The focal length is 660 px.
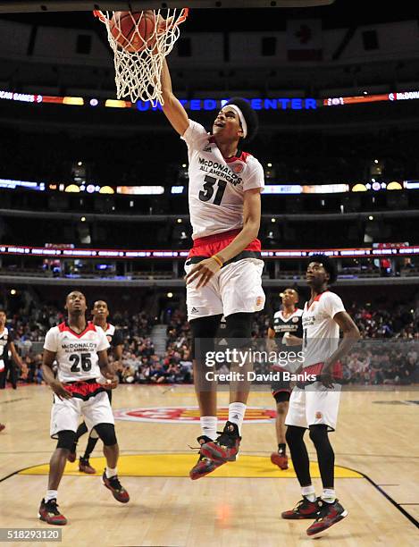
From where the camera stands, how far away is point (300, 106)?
45656 millimetres

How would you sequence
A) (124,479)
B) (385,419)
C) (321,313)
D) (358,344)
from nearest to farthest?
(321,313), (124,479), (385,419), (358,344)

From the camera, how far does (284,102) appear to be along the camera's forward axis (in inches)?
1789

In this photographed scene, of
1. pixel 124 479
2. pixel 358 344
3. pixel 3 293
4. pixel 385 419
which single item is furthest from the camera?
pixel 3 293

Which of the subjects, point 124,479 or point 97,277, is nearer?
point 124,479

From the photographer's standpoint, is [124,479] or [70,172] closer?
[124,479]

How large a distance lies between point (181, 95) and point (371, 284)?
1826 centimetres

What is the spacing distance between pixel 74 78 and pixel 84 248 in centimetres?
1260

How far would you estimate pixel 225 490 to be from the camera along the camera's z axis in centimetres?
784

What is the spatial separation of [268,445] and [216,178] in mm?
7643

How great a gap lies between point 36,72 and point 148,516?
43838mm

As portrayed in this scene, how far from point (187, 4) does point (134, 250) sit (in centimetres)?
4036

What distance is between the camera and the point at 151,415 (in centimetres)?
1558

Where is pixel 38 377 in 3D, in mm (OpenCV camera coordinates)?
(-7025, 4285, 26984)

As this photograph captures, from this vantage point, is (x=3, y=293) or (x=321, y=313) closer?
(x=321, y=313)

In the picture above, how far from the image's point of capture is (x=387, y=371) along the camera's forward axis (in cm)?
2589

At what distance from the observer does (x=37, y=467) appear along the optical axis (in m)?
9.05

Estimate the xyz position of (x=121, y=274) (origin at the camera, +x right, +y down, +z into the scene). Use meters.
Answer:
(-6.19, 0.09, 46.38)

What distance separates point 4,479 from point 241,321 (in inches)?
209

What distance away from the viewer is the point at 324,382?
6.21 meters

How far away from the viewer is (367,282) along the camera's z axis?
1646 inches

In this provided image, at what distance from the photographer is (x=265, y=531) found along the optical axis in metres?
6.11

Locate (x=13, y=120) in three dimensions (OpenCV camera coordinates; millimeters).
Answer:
(-13451, -10534, 45062)
